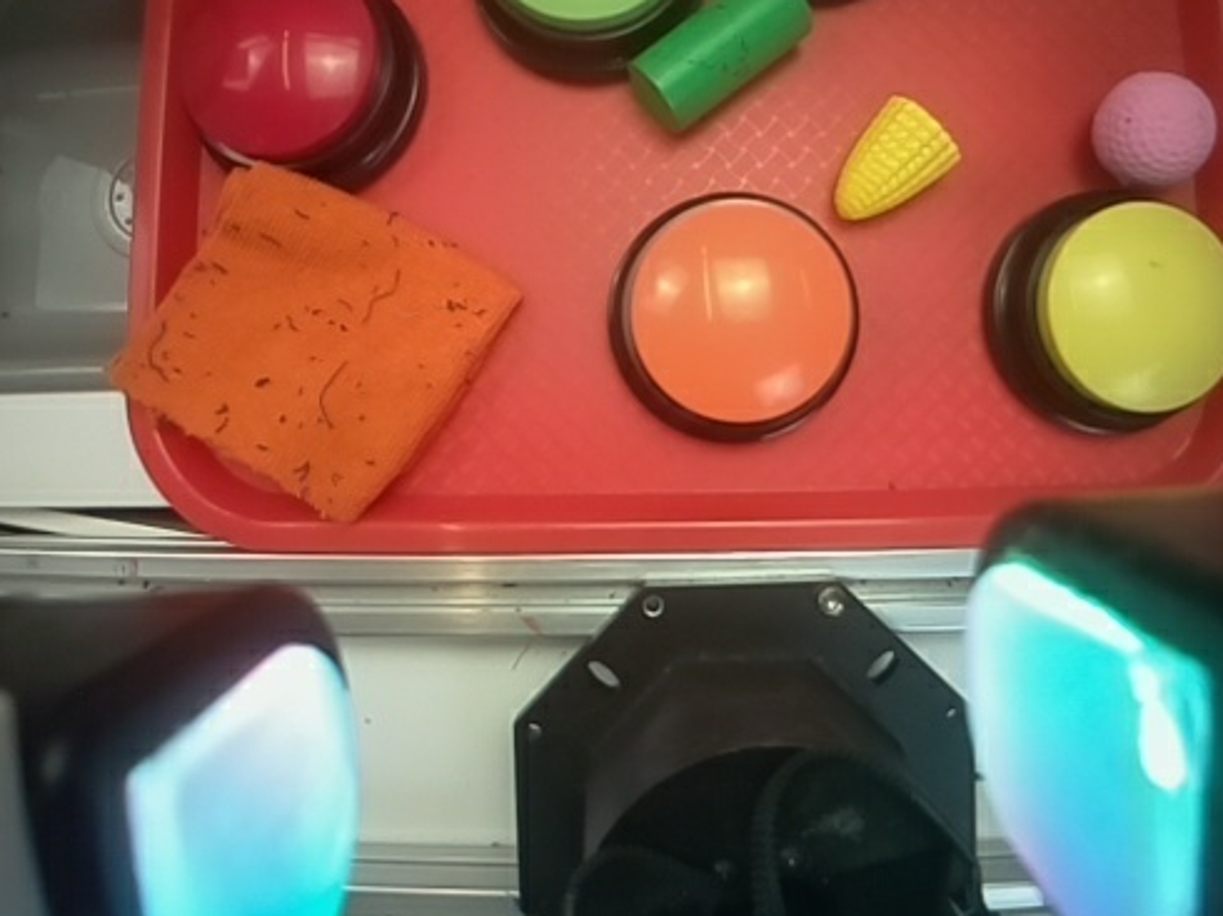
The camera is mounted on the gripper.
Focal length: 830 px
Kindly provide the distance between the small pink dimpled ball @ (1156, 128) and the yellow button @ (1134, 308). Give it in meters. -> Around 0.063 m.
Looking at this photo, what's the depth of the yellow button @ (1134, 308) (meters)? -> Maybe 0.268 m.
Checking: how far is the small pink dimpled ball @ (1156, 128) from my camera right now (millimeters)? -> The small pink dimpled ball @ (1156, 128) sits about 273 mm away.
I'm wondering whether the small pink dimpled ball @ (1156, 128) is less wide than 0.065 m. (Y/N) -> Y.
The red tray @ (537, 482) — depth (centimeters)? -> Roughly 30.7 cm.
